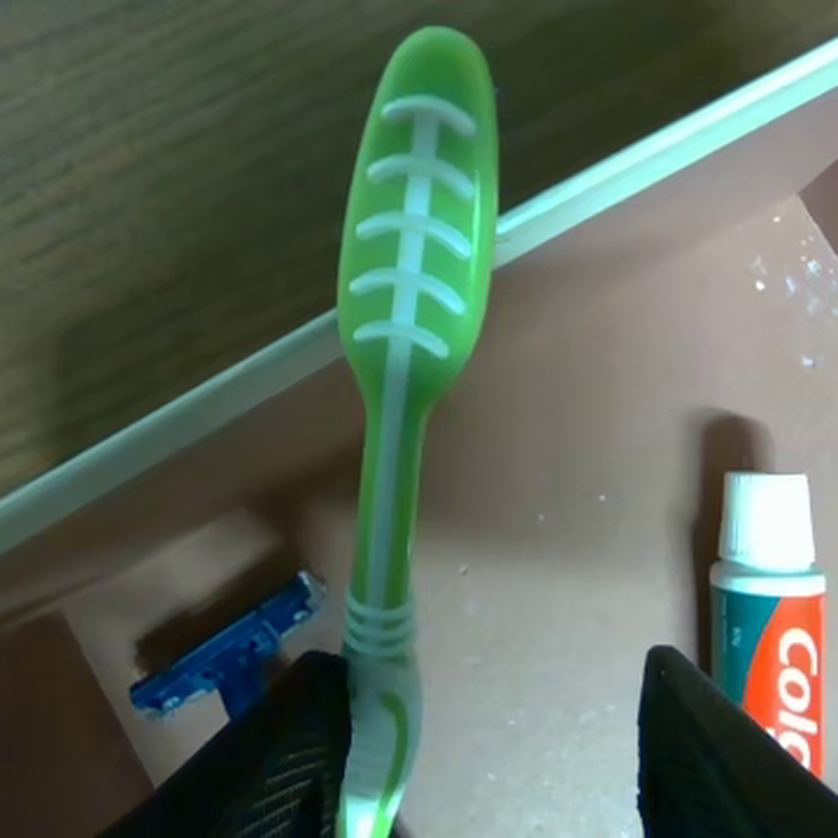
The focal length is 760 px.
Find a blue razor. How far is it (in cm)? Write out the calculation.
Location: (226, 657)
Edge pixels: (162, 716), (315, 613)
Size in pixels = √((315 − 162)² + (716 − 613)²) = 184 px
True size ≈ 3.7 cm
Depth = focal length × true size / size in pixels = 760 × 3.7 / 184 = 15.3 cm
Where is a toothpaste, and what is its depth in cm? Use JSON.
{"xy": [764, 629], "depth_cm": 14.3}
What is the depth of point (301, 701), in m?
0.077
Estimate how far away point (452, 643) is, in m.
0.161
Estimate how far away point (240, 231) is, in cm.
17.0
